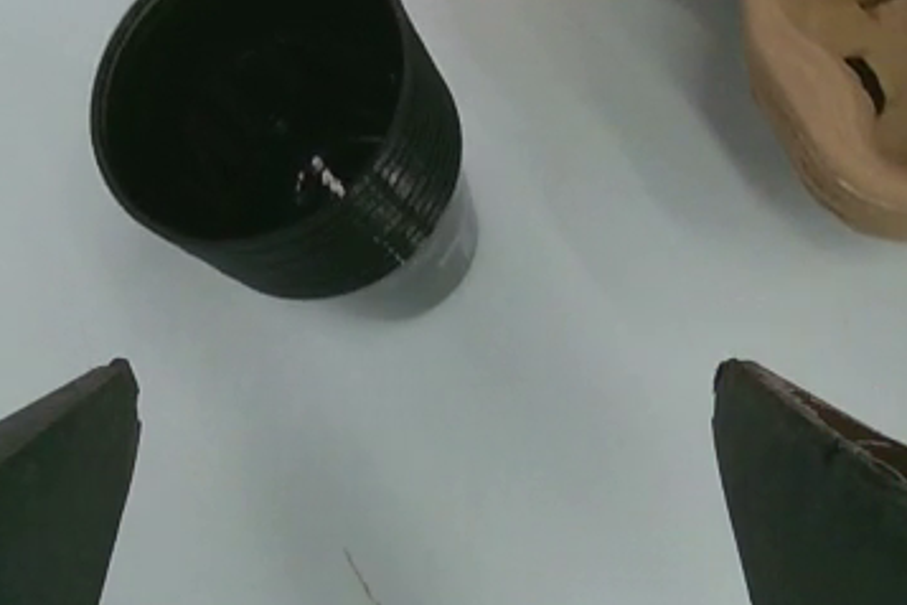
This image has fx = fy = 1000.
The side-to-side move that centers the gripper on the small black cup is 48 mm left.
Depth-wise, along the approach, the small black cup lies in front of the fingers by 160 mm.
